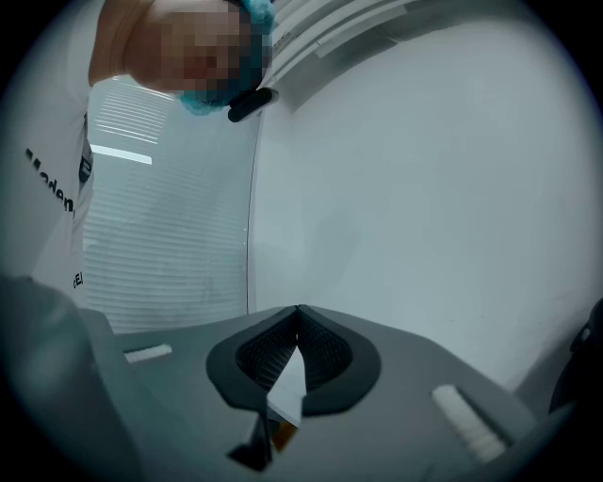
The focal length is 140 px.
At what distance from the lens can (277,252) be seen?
2.381 feet

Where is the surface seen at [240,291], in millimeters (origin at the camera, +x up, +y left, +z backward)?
(-237, 278, -593)

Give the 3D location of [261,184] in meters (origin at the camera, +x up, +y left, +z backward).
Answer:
(0.305, 0.227, -0.743)

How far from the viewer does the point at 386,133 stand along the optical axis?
501 millimetres

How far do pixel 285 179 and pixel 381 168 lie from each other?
563mm

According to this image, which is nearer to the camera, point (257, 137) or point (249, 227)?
point (249, 227)

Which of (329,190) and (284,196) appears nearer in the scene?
(329,190)

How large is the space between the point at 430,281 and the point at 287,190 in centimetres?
83.5

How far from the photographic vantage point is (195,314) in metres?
0.449

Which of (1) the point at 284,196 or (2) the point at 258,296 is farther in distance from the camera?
(1) the point at 284,196

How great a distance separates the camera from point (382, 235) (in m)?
0.501

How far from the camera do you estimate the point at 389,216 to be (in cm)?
48.7

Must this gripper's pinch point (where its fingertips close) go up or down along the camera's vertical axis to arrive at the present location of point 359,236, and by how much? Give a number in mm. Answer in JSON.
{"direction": "up", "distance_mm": 63}

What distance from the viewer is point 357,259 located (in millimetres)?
558

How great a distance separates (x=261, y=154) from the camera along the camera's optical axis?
0.780 m

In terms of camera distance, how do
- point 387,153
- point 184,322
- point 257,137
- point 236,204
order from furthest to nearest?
point 257,137 > point 236,204 > point 387,153 > point 184,322

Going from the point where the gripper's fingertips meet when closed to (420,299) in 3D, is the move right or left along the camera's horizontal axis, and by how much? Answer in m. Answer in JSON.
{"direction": "right", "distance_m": 0.404}

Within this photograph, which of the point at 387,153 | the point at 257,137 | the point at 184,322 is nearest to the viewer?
the point at 184,322

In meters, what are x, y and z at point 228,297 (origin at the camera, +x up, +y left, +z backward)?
(-0.256, 0.320, -0.552)

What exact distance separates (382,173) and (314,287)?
0.608 metres

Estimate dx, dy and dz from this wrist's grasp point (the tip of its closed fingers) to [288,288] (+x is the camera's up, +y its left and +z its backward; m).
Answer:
(-0.207, 0.064, -0.614)

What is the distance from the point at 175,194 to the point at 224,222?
0.253m

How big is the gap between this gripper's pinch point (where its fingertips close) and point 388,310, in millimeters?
511

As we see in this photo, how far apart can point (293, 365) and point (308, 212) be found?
0.819m

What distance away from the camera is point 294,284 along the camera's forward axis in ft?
2.455

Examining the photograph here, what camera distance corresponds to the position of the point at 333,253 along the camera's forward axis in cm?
64.2

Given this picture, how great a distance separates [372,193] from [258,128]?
0.870 m
